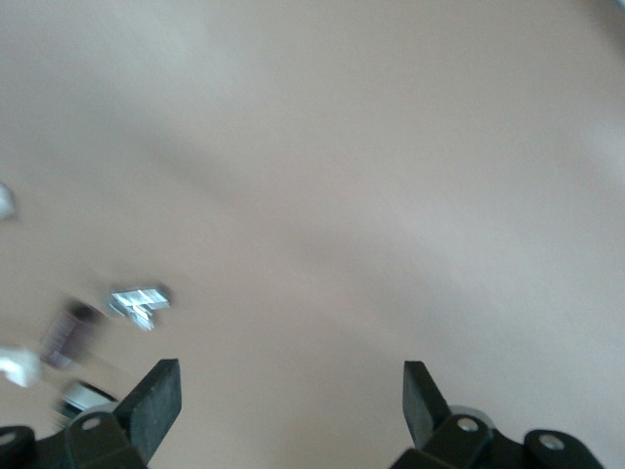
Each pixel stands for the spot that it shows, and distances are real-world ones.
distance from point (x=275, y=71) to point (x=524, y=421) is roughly 0.480 m
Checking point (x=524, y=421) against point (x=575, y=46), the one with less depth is point (x=575, y=46).
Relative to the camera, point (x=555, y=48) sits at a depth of 0.359 m.
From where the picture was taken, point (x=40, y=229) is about 0.368 m away.
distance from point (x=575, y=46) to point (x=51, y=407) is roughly 0.653 m
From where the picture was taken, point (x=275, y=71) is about 0.350 m away.
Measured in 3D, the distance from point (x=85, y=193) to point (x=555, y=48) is 0.473 m.
